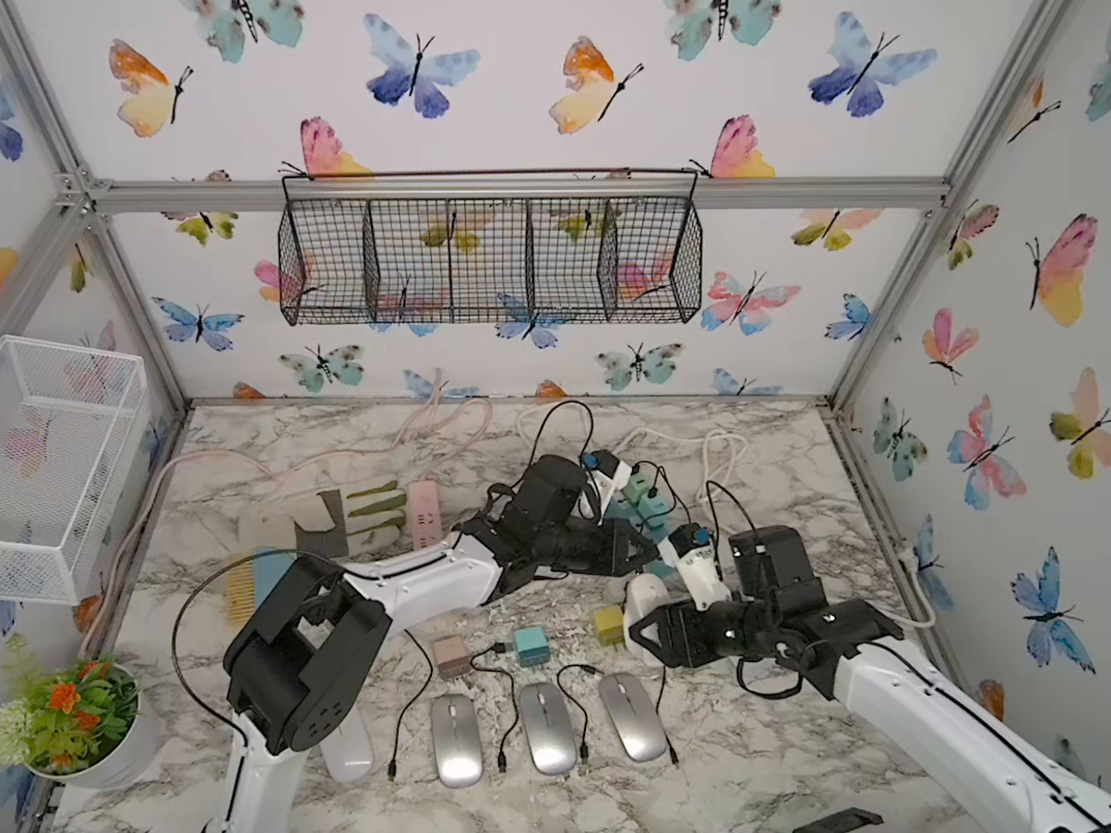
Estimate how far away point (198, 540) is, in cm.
105.1
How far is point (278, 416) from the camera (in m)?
1.220
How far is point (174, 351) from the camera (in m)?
1.188
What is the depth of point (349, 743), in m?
0.847
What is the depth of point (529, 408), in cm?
123.3
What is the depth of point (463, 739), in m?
0.842
